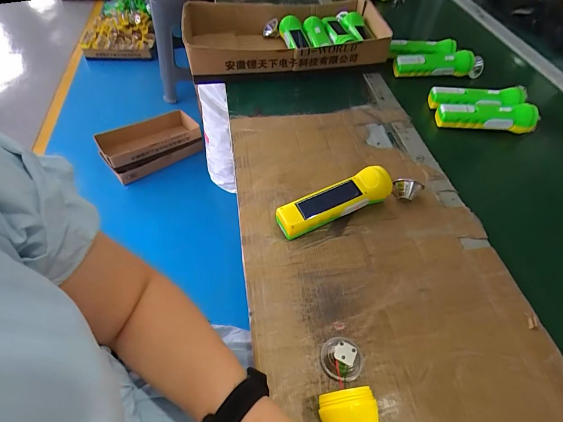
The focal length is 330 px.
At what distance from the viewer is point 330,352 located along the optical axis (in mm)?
345

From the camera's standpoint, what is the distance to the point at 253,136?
0.572 m

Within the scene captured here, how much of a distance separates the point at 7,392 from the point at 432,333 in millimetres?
373

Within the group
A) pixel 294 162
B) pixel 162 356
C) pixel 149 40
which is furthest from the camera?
pixel 149 40

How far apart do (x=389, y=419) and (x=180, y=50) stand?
170.2 cm

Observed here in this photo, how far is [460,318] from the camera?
0.380 meters

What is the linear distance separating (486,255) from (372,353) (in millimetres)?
217

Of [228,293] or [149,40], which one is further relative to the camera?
[149,40]

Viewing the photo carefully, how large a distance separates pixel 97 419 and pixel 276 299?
228mm

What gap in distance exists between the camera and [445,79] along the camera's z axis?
72.9 centimetres

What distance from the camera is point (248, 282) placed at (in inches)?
15.60

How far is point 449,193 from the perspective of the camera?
19.89 inches

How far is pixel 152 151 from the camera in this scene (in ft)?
4.371

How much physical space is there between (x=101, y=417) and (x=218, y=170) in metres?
1.195

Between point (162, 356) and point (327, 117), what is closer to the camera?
point (162, 356)

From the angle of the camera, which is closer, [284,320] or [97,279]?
[97,279]

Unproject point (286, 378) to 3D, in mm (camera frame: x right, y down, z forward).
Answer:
(5, 173, 335)

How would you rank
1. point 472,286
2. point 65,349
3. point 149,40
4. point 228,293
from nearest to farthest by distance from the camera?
point 65,349
point 472,286
point 228,293
point 149,40

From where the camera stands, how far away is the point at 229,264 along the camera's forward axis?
1.525 meters

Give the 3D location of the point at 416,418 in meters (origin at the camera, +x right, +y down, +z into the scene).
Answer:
(0.132, 0.204, 0.320)

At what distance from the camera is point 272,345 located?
354 mm

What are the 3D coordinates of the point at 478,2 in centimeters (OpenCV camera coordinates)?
(60.9, -64.4, 100.5)

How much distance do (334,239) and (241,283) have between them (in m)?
1.149
